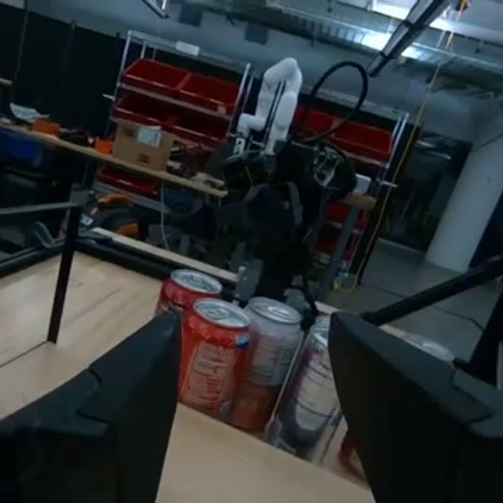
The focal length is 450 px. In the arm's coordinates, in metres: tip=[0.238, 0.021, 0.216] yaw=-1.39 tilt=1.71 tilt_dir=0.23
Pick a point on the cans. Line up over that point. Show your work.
Cans: at (239, 358)
Spot straight below the gripper: below the picture
Gap right in the picture ≈ 0.045 m
Gap up in the picture ≈ 0.271 m
Picture right, in the arm's axes = (cos(yaw), sin(yaw)) = (cos(-1.39), sin(-1.39)) = (0.180, -0.984)
Picture up, in the arm's axes = (-sin(yaw), cos(yaw)) = (0.984, 0.180)
Move = gap right × picture right + gap up × picture up = 0.045 × (0.180, -0.984) + 0.271 × (0.984, 0.180) = (0.275, 0.005) m
Target = tip + move = (0.238, 0.021) + (0.275, 0.005) = (0.513, 0.026) m
Distance to move = √(0.275² + 0.005²) = 0.275 m
Lined up before moving (within 0.02 m)? 0.275 ≥ 0.02, so no
